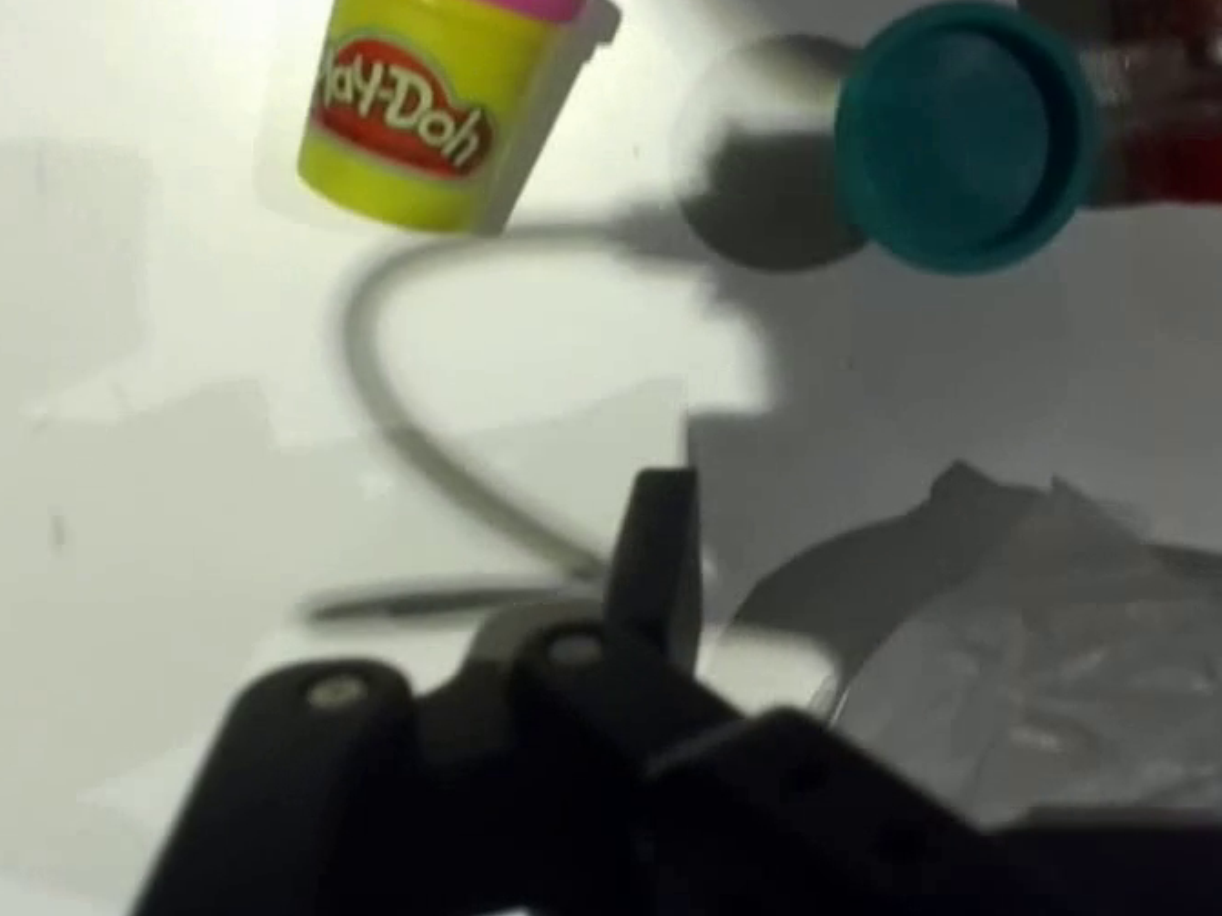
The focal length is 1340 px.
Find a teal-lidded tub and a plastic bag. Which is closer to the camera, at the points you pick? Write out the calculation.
Teal-lidded tub: pixel (966, 133), depth: about 25.4 cm
Plastic bag: pixel (1099, 652), depth: about 30.1 cm
Depths: 25.4 < 30.1
Answer: teal-lidded tub
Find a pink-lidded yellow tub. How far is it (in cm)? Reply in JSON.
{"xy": [425, 79], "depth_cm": 25.2}
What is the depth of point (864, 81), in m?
0.250
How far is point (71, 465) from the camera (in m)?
0.303
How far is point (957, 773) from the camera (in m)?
0.301
